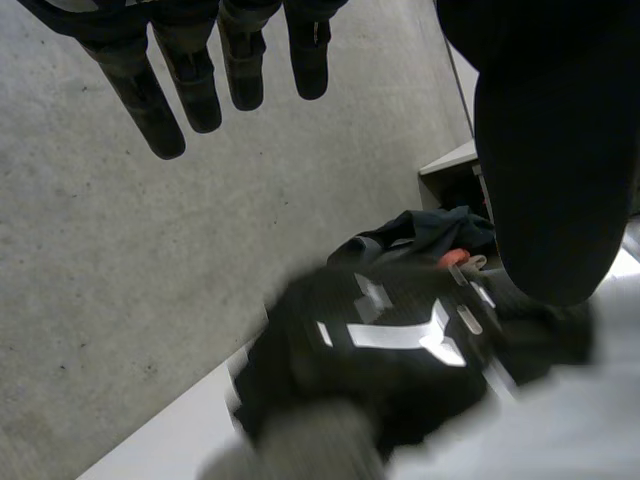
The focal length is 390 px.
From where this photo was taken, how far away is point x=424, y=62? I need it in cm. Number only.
208.2
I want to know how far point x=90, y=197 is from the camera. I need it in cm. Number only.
65.0
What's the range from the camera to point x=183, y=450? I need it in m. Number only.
0.529
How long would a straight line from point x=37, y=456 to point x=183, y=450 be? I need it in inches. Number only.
8.0
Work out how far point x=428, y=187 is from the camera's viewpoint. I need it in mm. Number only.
1840
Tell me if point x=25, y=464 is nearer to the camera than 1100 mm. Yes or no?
Yes.
